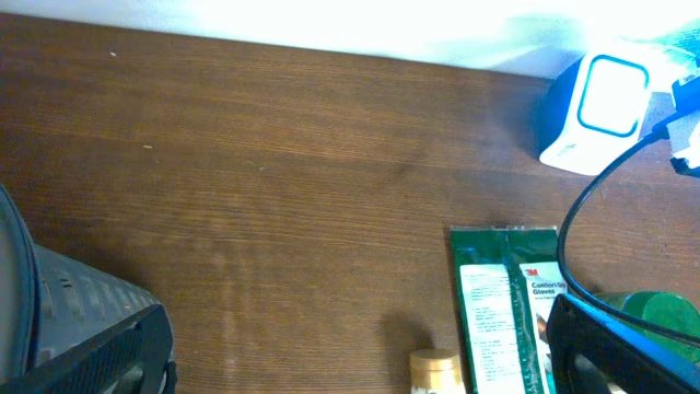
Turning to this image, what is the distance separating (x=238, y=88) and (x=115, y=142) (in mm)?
151

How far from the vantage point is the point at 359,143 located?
43.2 centimetres

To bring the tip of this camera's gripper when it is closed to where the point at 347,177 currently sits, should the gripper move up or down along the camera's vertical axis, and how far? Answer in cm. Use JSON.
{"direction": "up", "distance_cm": 5.7}

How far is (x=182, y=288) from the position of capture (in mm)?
358

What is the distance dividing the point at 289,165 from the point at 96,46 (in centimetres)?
27.7

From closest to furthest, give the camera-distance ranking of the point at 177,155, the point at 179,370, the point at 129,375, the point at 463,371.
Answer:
the point at 129,375 < the point at 179,370 < the point at 463,371 < the point at 177,155

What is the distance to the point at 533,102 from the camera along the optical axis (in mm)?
484

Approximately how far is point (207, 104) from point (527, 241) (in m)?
0.412

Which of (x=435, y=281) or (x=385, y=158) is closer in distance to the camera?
(x=435, y=281)

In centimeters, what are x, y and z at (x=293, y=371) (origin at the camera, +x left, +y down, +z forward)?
(5.6, 17.2, 35.0)

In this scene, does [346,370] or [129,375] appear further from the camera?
[346,370]

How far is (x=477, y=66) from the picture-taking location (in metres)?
0.484

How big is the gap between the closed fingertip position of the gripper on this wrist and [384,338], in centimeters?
30.0

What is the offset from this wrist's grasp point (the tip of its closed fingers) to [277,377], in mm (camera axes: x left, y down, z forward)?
(71, 142, 251)

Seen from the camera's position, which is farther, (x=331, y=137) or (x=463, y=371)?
(x=331, y=137)

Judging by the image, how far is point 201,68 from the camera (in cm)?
43.4

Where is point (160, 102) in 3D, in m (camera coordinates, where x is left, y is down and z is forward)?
(0.223, -0.112, 0.414)

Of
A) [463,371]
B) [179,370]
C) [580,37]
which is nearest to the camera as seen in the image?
[179,370]

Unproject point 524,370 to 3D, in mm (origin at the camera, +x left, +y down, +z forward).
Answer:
(-181, 180, 367)

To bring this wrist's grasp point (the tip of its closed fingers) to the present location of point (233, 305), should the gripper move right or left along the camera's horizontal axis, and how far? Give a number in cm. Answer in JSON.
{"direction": "left", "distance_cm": 11.8}

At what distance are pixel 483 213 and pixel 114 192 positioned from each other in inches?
16.43

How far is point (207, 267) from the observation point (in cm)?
36.7

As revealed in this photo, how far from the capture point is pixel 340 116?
1.441ft

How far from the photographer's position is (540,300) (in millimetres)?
386

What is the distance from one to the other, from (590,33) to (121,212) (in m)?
0.573

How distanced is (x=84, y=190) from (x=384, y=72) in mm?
374

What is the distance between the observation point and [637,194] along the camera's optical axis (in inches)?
18.25
